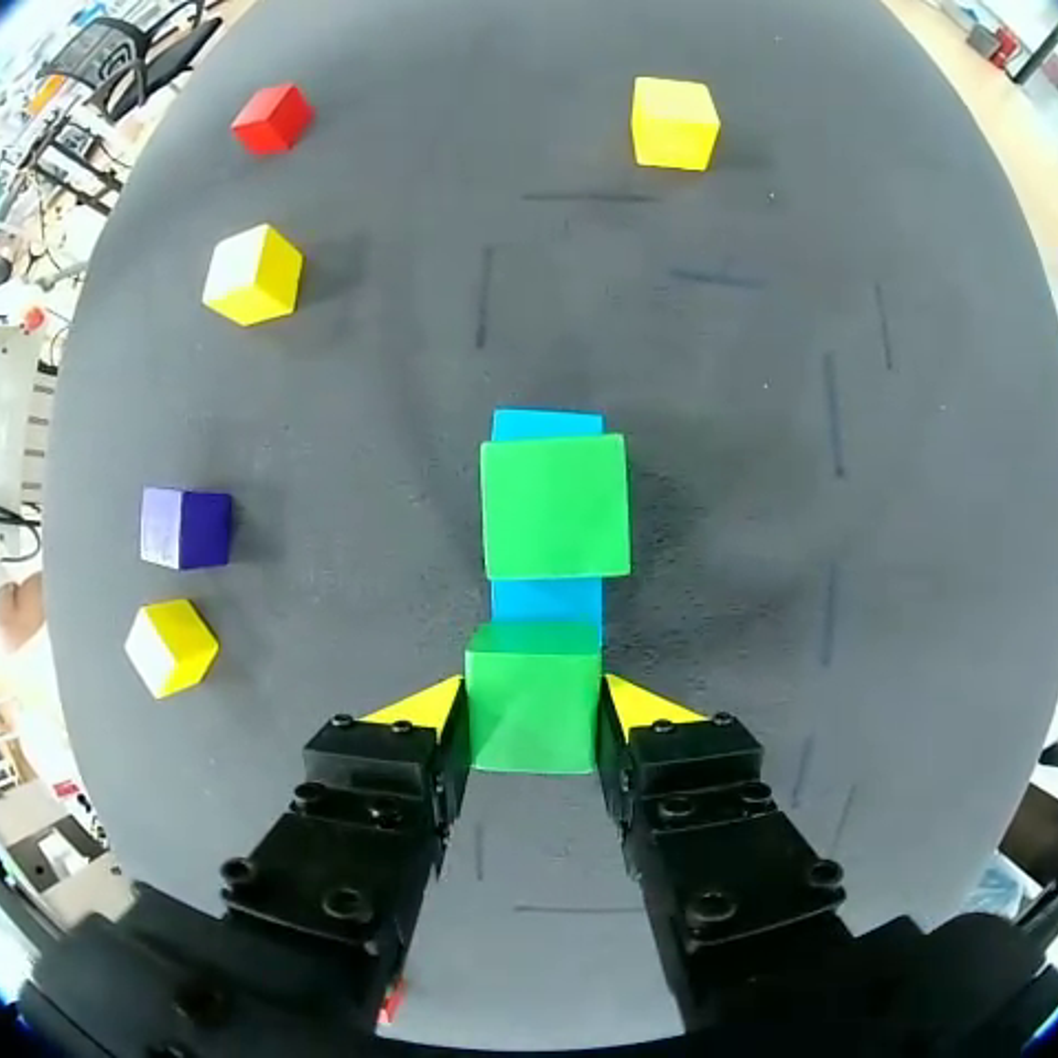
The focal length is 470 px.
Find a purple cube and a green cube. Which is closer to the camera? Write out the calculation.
Purple cube: pixel (186, 527), depth ≈ 13.6 cm
Green cube: pixel (552, 490), depth ≈ 9.4 cm
Depths: 9.4 < 13.6
Closer: green cube
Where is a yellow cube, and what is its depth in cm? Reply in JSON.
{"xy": [254, 274], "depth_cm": 13.2}
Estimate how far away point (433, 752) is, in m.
0.07
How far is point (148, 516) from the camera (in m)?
0.13
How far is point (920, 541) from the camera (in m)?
0.14
